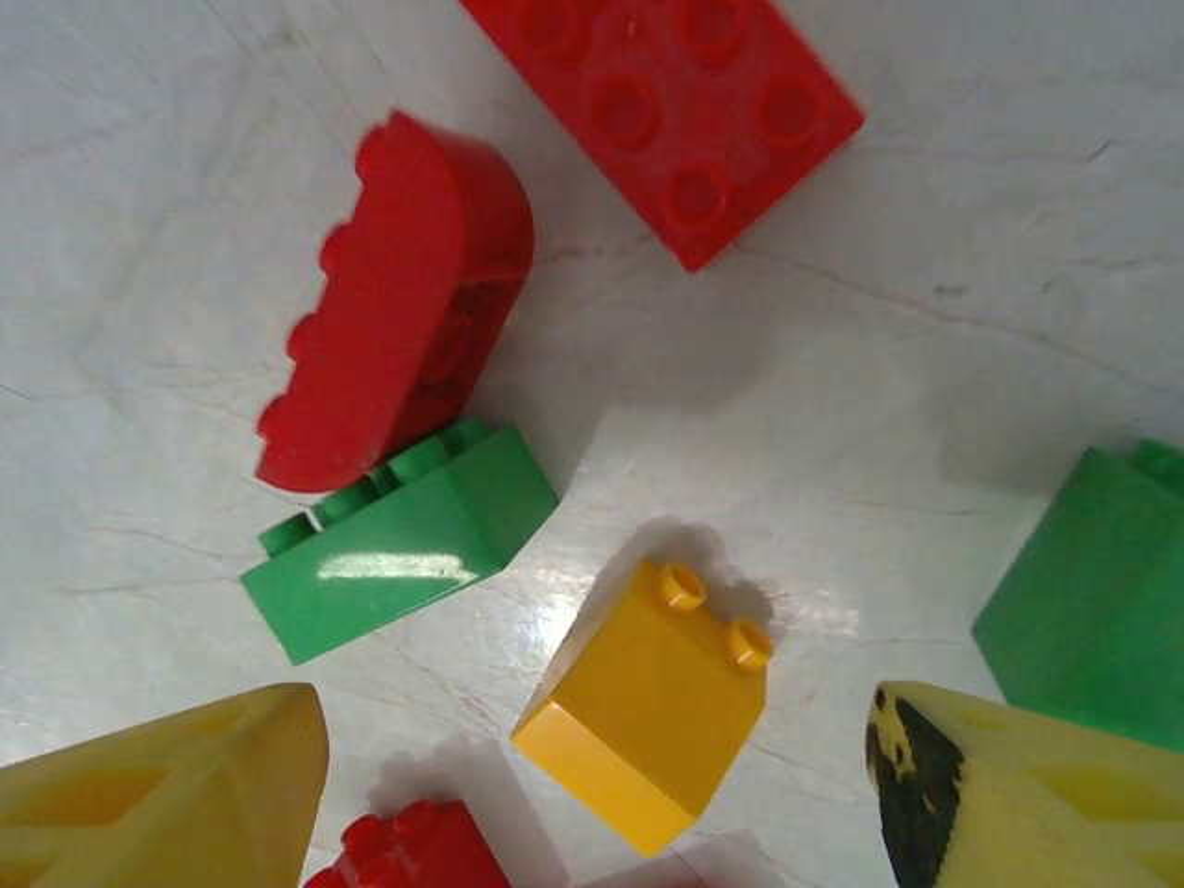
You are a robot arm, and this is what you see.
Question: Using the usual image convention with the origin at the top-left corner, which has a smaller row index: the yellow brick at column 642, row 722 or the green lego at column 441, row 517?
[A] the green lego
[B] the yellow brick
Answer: A

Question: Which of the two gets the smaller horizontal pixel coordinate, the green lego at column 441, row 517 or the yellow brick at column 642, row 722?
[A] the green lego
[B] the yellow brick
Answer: A

